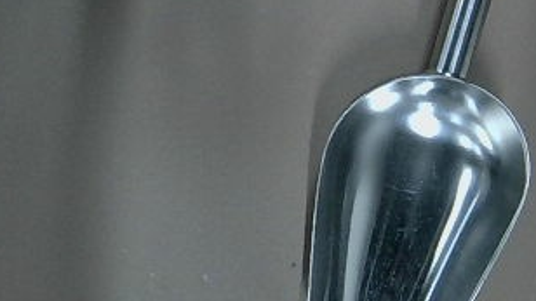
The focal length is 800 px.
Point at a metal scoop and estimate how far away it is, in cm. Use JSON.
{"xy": [422, 183], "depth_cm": 38.9}
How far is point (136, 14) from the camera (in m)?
0.418
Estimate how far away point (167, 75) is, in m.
0.416
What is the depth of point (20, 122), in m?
0.414
